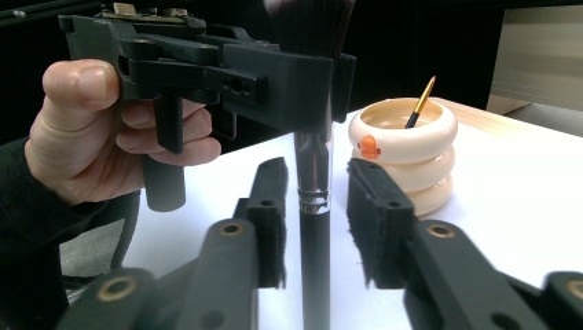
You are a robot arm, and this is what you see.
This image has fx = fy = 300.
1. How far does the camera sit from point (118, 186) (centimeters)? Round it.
Looks like 22 cm.
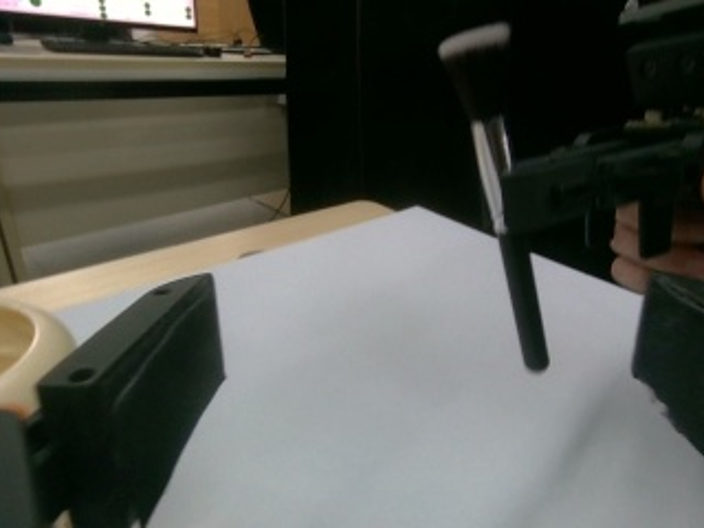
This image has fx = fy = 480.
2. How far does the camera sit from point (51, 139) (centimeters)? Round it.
Looks like 133 cm.
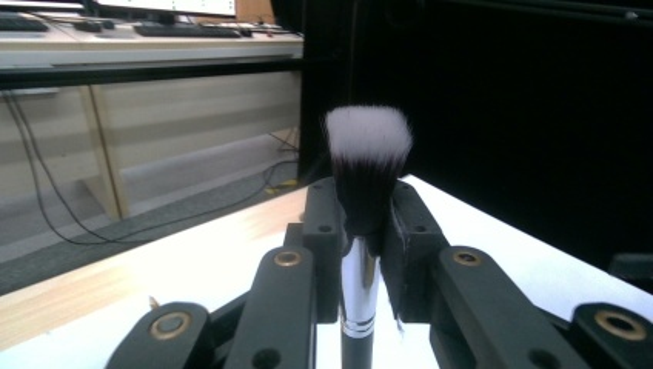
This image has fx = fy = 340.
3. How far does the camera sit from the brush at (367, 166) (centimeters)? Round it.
Looks like 8 cm.
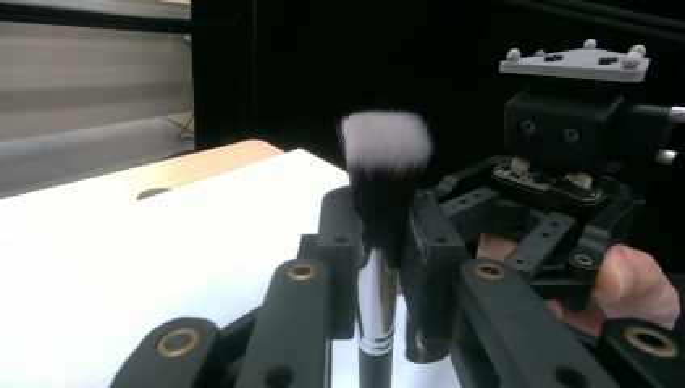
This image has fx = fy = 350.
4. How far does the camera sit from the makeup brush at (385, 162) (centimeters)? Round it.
Looks like 8 cm.
